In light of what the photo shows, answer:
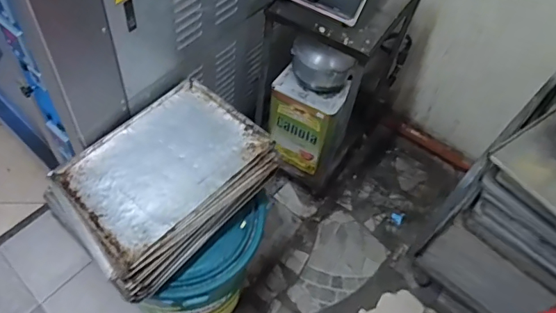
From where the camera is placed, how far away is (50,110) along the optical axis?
1.06 metres

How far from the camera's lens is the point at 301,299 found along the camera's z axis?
5.030 feet

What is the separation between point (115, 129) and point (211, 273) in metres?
0.43

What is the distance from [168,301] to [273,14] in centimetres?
80.1

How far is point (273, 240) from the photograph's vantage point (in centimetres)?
164.7

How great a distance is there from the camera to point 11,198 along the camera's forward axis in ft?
5.15

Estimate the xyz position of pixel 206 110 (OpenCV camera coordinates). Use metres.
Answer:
(-0.190, -0.120, 1.135)

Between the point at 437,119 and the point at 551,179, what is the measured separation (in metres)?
0.68

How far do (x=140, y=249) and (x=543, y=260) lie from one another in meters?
1.03

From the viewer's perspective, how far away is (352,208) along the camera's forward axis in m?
1.75

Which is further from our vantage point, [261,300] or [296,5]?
[261,300]

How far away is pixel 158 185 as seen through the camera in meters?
1.01

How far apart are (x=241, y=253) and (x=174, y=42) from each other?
554mm

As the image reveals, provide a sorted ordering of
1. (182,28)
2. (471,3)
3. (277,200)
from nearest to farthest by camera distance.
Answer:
(182,28)
(471,3)
(277,200)

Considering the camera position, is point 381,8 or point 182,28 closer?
point 182,28

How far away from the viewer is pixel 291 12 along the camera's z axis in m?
1.21

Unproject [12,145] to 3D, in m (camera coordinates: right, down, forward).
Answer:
(-1.101, -0.044, 1.684)

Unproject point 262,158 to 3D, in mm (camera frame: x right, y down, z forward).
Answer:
(-41, 3, 1058)

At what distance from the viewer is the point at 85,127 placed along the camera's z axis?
1016mm

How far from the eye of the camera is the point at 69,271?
59.10 inches

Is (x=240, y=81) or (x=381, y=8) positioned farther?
(x=240, y=81)

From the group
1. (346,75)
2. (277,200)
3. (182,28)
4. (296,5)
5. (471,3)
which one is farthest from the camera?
(277,200)

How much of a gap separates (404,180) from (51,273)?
4.543 feet
